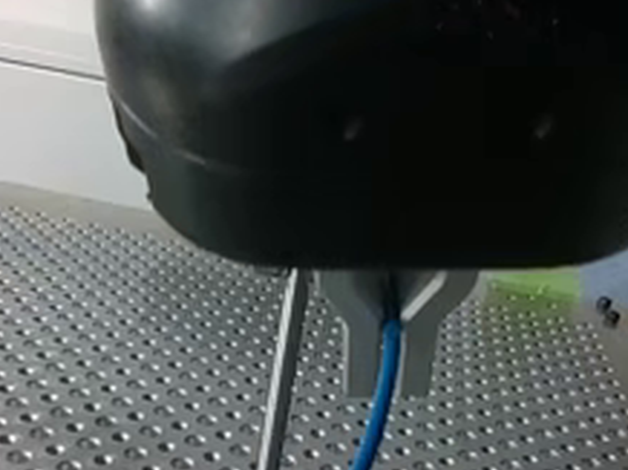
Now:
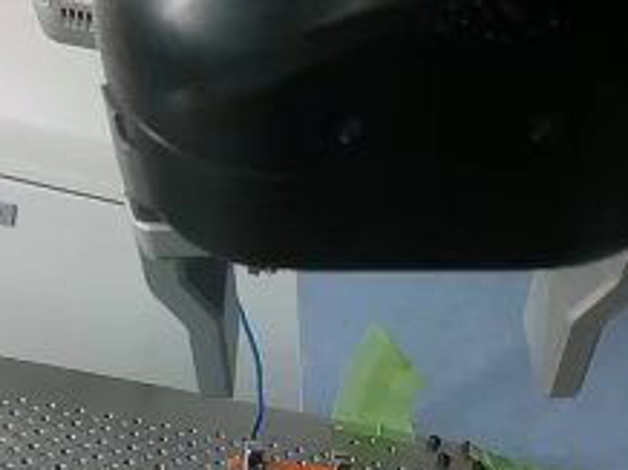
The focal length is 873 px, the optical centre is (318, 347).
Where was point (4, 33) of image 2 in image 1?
out of view
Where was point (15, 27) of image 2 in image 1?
out of view
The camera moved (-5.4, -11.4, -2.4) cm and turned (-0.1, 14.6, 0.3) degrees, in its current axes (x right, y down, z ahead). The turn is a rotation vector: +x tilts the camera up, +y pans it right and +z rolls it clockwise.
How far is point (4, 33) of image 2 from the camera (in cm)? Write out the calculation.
Same point in image 1: out of view, so can't triangulate
Estimated depth: about 125.9 cm
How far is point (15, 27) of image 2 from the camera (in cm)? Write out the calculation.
Same point in image 1: out of view, so can't triangulate
Estimated depth: about 125.9 cm
